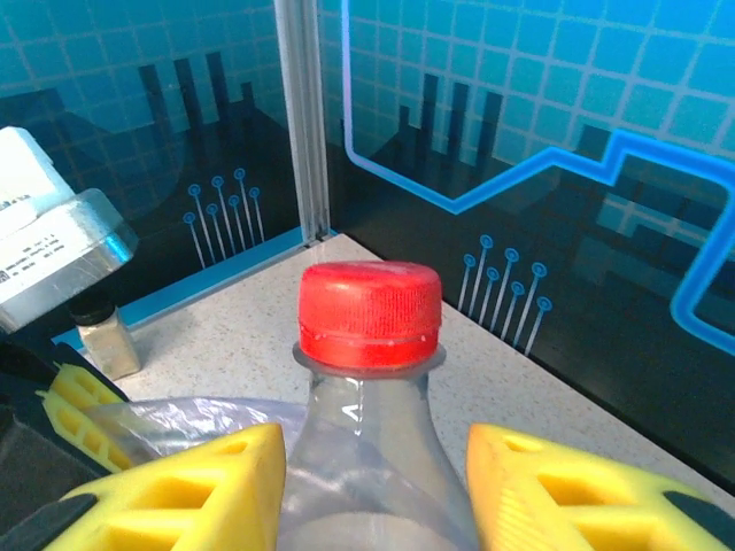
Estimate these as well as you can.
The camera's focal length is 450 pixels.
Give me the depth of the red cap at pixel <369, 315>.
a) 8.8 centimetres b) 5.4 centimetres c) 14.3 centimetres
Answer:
a) 8.8 centimetres
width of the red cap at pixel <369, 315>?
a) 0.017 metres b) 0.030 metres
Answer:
b) 0.030 metres
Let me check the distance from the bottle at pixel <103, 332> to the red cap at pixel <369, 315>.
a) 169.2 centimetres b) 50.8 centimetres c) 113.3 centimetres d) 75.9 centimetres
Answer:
b) 50.8 centimetres
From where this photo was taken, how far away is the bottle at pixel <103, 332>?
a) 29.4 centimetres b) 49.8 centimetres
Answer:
b) 49.8 centimetres
